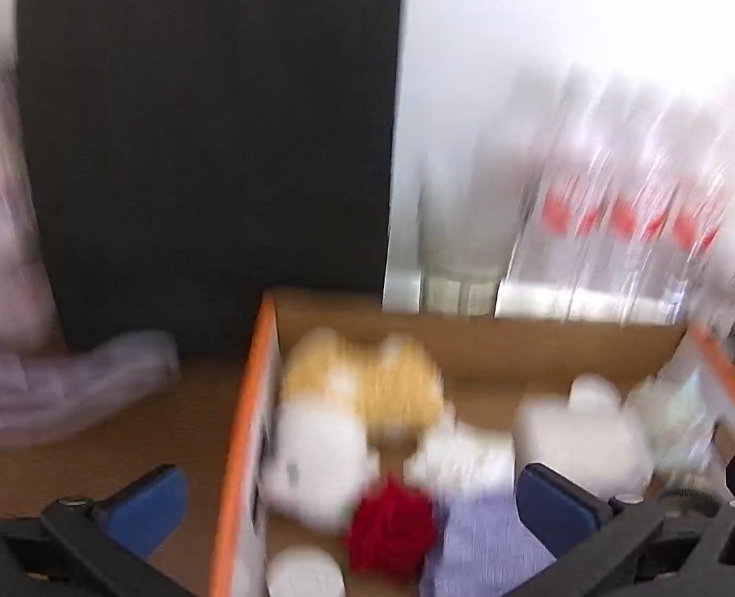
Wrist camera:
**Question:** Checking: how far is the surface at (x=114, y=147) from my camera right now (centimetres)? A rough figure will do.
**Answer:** 30 cm

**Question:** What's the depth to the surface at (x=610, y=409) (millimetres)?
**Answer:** 330 mm

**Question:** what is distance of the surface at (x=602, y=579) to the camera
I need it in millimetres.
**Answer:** 64 mm

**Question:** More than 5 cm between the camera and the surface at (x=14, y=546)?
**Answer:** yes

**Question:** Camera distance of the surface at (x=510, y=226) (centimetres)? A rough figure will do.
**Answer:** 42 cm

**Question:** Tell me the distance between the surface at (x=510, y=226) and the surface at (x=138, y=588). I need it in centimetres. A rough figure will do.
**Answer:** 41 cm

